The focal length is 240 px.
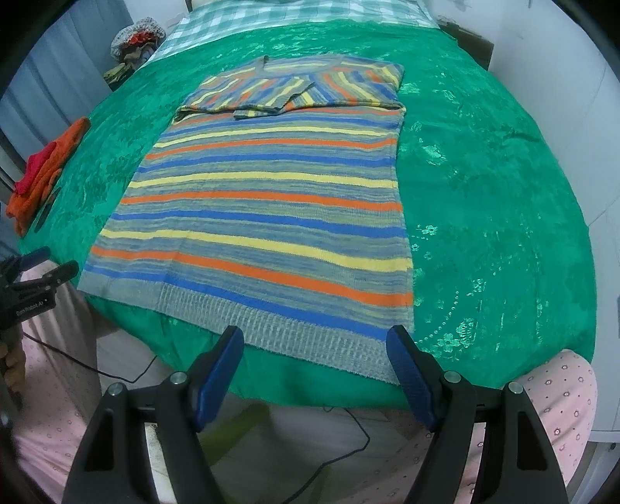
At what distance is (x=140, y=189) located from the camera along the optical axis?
24.8 centimetres

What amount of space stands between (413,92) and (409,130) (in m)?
0.119

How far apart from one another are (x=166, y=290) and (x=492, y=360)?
0.902 ft

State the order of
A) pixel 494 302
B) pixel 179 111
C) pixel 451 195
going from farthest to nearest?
pixel 179 111 → pixel 451 195 → pixel 494 302

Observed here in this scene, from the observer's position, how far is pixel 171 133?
0.294m

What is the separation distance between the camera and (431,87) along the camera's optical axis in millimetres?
273

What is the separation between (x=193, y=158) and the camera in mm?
255

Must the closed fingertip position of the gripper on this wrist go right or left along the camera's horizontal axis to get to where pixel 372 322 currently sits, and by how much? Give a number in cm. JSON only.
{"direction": "right", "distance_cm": 4.0}

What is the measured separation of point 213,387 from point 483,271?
194 mm

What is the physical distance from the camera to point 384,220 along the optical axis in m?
0.188

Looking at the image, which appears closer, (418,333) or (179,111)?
(418,333)

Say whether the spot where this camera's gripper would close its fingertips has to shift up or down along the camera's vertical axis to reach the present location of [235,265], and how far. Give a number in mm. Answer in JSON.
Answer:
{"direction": "up", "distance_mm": 33}

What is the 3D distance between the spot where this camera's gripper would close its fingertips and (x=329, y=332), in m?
0.032

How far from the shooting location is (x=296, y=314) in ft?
0.545

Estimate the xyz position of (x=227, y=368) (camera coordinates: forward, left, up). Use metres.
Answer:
(0.092, 0.037, -0.046)

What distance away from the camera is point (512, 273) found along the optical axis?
14.7 centimetres

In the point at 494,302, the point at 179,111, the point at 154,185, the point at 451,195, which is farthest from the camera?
the point at 179,111

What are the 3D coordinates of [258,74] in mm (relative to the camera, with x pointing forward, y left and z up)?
(336, 102, 354)

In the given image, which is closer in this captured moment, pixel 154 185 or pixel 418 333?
pixel 418 333

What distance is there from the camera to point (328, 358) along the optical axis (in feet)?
0.493

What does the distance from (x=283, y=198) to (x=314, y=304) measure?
101 millimetres

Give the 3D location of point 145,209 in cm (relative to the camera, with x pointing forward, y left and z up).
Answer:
(23.1, 20.3, 6.3)

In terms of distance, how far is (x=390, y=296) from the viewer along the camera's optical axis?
16.1 cm

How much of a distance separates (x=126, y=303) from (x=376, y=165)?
29.0 cm

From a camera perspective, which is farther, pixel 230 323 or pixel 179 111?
pixel 179 111

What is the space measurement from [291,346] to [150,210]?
226mm

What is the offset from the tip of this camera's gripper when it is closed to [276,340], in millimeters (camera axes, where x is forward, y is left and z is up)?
(31, 27, -19)
